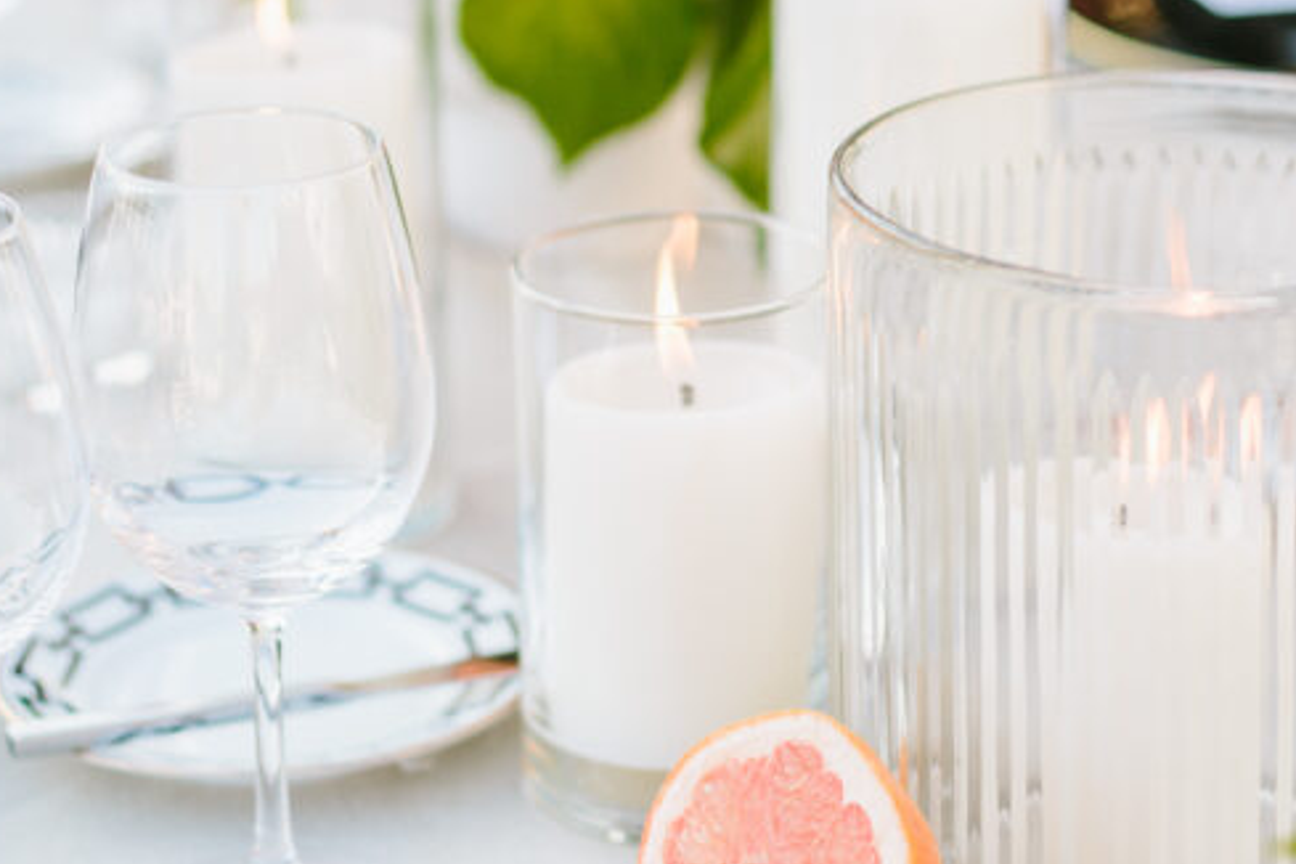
Q: How far from the clear glass votive holder @ (x=1180, y=512) is the white ceramic vase @ (x=626, y=160)? Measure in inches. Tell me briefly.
A: It comes to 20.8 inches.
Q: If you stretched a string from the wine glass @ (x=255, y=475) straight to point (x=1241, y=825), how long would it be? Measure in inches. Tell me briefly.
A: It's about 9.6 inches.
Q: Tell me if the white ceramic vase @ (x=626, y=160) is farther away than the clear glass votive holder @ (x=1180, y=512).
A: Yes
Q: Find the distance between the white pillar candle @ (x=679, y=544) and point (x=1209, y=767). Measure in inches. Tell me briefly.
A: Somewhere around 6.9 inches.
Q: Checking: how far is point (x=756, y=608) from point (x=1143, y=719)? Measure in inches. Tell me briefly.
A: Roughly 6.1 inches.
Q: Where along the depth axis is the white pillar candle @ (x=679, y=544), counting from the camera? Measure in inches. Tell me briefly.
A: The depth is 47.8 inches.
Q: Is the gap between the camera and the wine glass @ (x=255, y=475) smaller than 27 inches?
A: No
